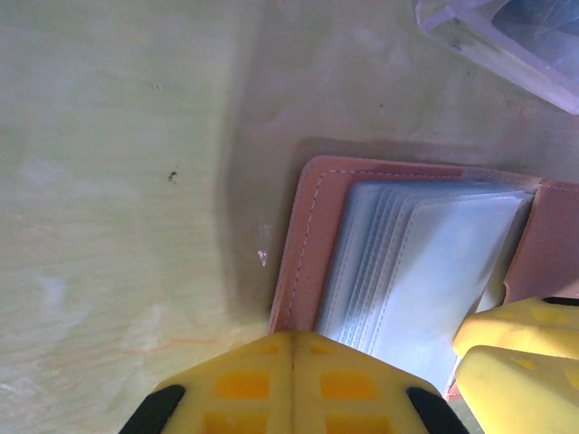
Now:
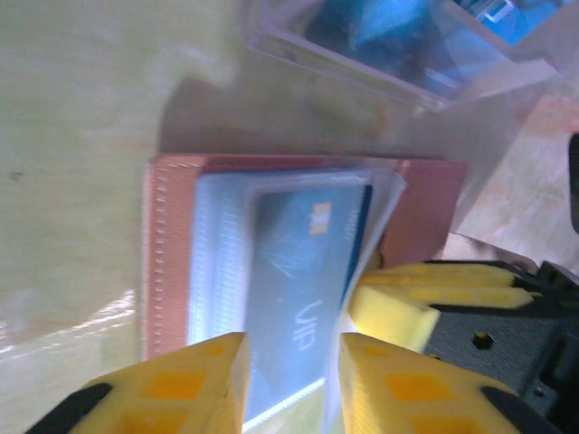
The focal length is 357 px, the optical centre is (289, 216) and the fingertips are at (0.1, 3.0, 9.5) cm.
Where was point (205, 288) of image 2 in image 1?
[339, 310]
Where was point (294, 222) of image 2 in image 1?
[439, 244]
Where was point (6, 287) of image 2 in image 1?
[146, 301]
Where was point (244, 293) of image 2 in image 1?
[376, 317]
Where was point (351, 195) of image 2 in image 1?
[499, 219]
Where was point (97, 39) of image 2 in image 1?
[275, 13]
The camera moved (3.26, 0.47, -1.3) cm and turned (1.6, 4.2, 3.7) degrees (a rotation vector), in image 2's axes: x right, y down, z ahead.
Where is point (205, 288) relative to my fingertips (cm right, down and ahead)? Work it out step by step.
Same point in image 1: (339, 310)
Lens distortion: small
Without the rotation = (339, 310) rotated by (-1.6, -4.2, -3.7) degrees = (319, 317)
Parallax in x = 319 - 205 = 114 px
Pixels from centre = 319 - 289 = 30 px
Depth = (focal length · move right - pixels from centre · move ahead) / parallax = (357 · 3.26 - 30 · (-1.3)) / 114 = (1163.82 - (-39)) / 114 = 1202.82 / 114 = 10.6 cm
Right of the camera = (x - centre x) · depth / focal length = (205 - 289) · 10.6 / 357 = -2.5 cm
Down from the camera = (y - centre y) · depth / focal length = (288 - 216) · 10.6 / 357 = 2.1 cm
Offset = (right, down, depth) - fingertips = (-2.5, 2.1, 10.6) - (0.1, 3.0, 9.5) = (-2.6, -0.9, 1.1) cm
Between the fingers? maybe
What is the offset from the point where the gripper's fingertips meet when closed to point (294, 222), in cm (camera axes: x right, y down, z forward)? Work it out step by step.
Same point in image 1: (439, 244)
Lens distortion: small
Without the rotation = (439, 244) rotated by (-1.6, -4.2, -3.7) degrees = (411, 244)
Parallax in x = 411 - 294 = 117 px
Pixels from centre = 411 - 289 = 122 px
Depth = (focal length · move right - pixels from centre · move ahead) / parallax = (357 · 3.26 - 122 · (-1.3)) / 117 = (1163.82 - (-158.6)) / 117 = 1322.42 / 117 = 11.3 cm
Right of the camera = (x - centre x) · depth / focal length = (294 - 289) · 11.3 / 357 = 0.2 cm
Down from the camera = (y - centre y) · depth / focal length = (222 - 216) · 11.3 / 357 = 0.2 cm
Offset = (right, down, depth) - fingertips = (0.2, 0.2, 11.3) - (0.1, 3.0, 9.5) = (0.1, -2.8, 1.8) cm
Between the fingers? no
